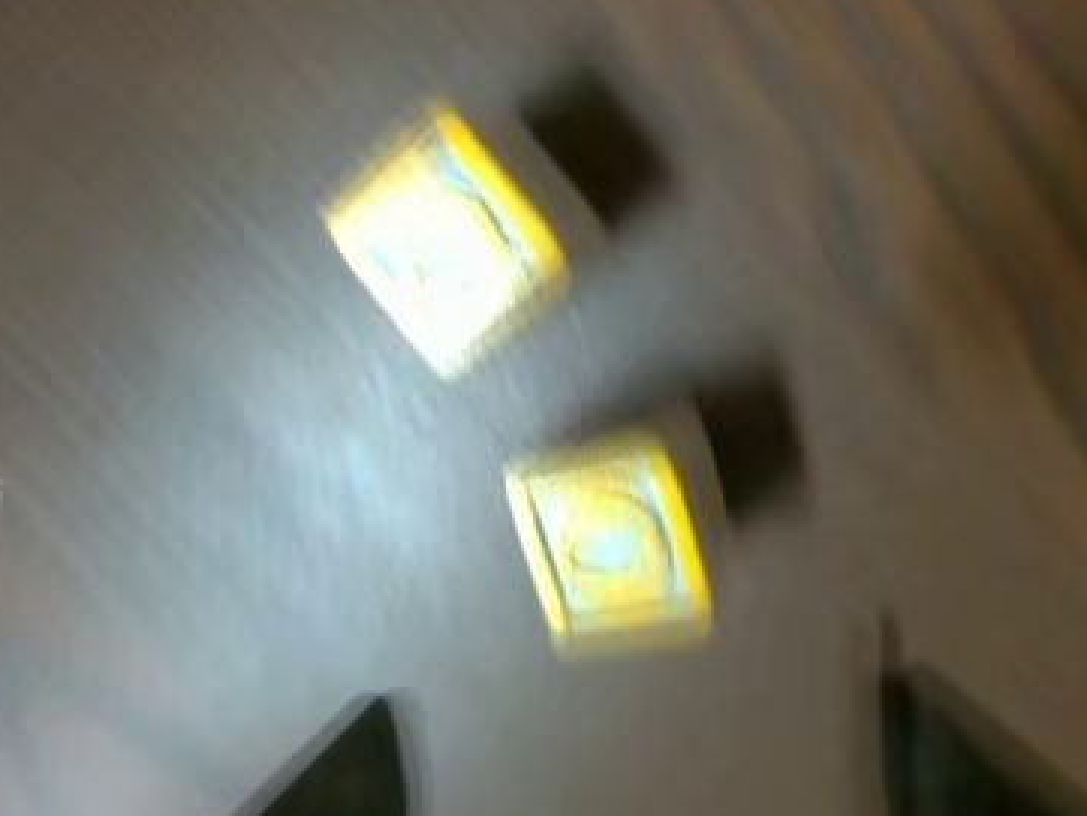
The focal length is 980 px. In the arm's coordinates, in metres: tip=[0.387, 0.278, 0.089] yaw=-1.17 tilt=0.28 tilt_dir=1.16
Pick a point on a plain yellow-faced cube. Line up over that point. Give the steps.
Plain yellow-faced cube: pixel (444, 239)
Spot straight below the gripper: (699, 534)
Error right in the picture ≈ -0.041 m
Error up in the picture ≈ 0.046 m
Picture right, in the arm's axes = (cos(yaw), sin(yaw)) = (cos(-1.17), sin(-1.17)) = (0.390, -0.921)
Picture up, in the arm's axes = (-sin(yaw), cos(yaw)) = (0.921, 0.390)
Move = error right * picture right + error up * picture up = -0.041 * (0.390, -0.921) + 0.046 * (0.921, 0.390) = (0.026, 0.056) m
Goal = tip + move = (0.387, 0.278) + (0.026, 0.056) = (0.413, 0.334) m
Distance to move = sqrt(0.026^2 + 0.056^2) = 0.062 m
Already lined up (within 0.02 m)? 0.062 >= 0.02, so no
